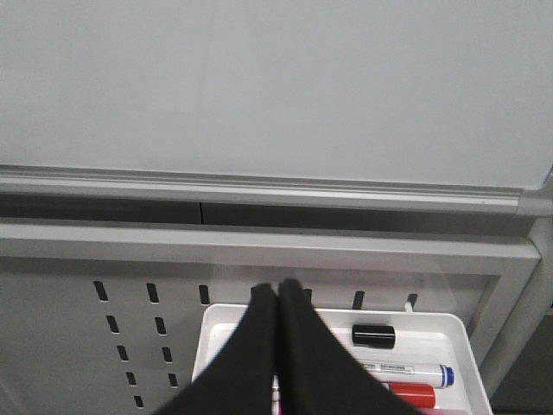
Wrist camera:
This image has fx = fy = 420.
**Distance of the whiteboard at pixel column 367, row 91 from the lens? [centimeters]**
22

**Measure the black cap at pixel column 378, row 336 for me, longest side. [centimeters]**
3

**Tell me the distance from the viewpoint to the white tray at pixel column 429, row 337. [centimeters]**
33

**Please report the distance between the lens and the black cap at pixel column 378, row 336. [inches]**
13

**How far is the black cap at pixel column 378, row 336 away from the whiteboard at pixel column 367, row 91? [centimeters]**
20

